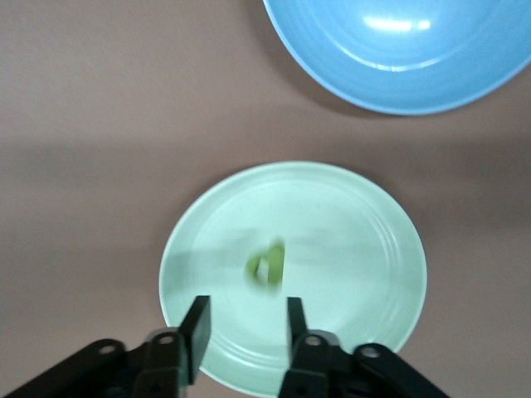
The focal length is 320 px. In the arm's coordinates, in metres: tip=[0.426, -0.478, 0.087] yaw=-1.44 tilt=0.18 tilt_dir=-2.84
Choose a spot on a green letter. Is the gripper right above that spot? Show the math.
Green letter: at (267, 265)
Going straight down, the gripper lands at: (251, 252)
Gap right in the image ≈ 0.013 m
Gap up in the image ≈ -0.011 m
Image right, in the arm's axes = (cos(yaw), sin(yaw)) = (cos(-1.44), sin(-1.44)) = (0.130, -0.991)
Image up, in the arm's axes = (-sin(yaw), cos(yaw)) = (0.991, 0.130)
Move = gap right × image right + gap up × image up = 0.013 × (0.130, -0.991) + (-0.011) × (0.991, 0.130) = (-0.009, -0.014) m
Target = tip + move = (0.426, -0.478) + (-0.009, -0.014) = (0.417, -0.492) m
Length of the move = √((-0.009)² + (-0.014)²) = 0.017 m
Lined up (within 0.02 m)? 0.017 < 0.02, so yes
